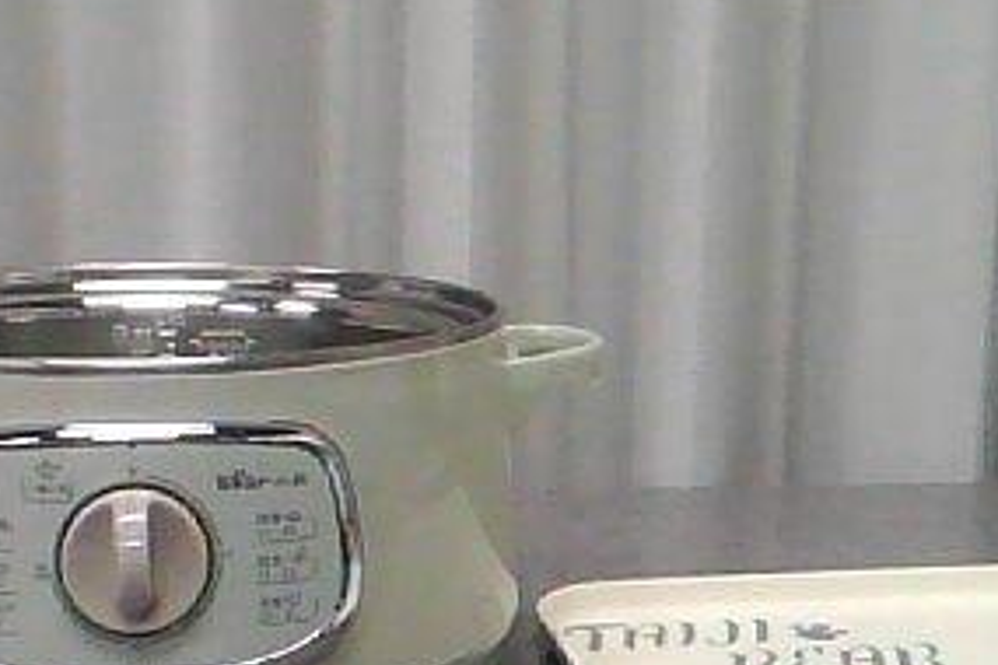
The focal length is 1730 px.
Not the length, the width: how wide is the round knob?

around 0.039 metres

